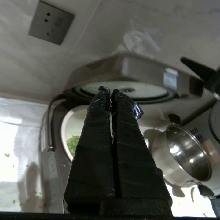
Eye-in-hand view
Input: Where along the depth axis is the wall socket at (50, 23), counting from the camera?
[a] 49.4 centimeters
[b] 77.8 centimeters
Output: a
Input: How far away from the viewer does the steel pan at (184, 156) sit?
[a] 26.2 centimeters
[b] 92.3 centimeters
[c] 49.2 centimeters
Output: b
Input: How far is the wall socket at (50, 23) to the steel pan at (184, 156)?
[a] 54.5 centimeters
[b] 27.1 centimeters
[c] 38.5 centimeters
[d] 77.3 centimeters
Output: d
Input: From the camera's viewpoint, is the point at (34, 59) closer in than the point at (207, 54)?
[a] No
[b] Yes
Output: b
